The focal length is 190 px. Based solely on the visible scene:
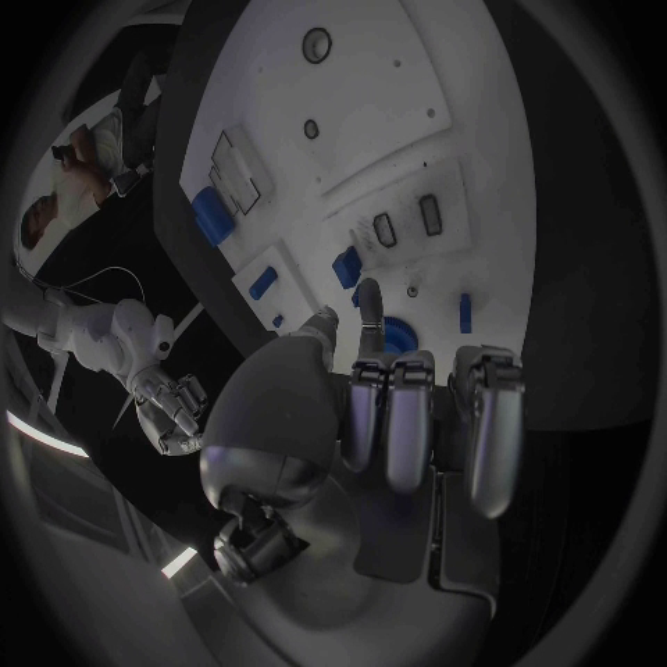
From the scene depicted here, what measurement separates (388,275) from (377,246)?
30 millimetres

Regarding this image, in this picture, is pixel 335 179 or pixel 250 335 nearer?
pixel 335 179

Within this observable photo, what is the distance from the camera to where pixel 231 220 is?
0.207m

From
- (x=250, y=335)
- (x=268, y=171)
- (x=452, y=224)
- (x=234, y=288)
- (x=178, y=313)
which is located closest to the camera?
(x=452, y=224)

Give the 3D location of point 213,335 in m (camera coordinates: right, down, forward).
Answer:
(-0.928, 0.008, 1.263)

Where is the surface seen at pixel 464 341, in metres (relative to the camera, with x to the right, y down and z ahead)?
(0.126, 0.005, 0.161)

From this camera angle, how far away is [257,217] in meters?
0.195

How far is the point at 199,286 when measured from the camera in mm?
456

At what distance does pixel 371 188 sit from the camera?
0.124m

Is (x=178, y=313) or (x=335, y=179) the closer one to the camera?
(x=335, y=179)

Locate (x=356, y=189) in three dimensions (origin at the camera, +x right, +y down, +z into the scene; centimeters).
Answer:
(1.6, -8.9, 13.0)

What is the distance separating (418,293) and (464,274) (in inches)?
1.72

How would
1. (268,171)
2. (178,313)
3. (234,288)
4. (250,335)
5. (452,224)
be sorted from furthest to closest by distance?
1. (178,313)
2. (250,335)
3. (234,288)
4. (268,171)
5. (452,224)

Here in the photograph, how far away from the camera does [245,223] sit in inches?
8.24

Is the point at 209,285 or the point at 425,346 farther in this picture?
the point at 209,285

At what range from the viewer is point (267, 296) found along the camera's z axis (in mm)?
265

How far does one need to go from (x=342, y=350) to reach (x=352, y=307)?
7.6 cm

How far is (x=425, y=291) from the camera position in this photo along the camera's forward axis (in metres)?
0.155

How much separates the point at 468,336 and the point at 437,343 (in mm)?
34

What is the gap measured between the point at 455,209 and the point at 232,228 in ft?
0.805

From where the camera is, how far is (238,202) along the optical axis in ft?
0.555

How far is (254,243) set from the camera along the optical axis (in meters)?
0.226

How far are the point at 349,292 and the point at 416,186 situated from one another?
11.4cm
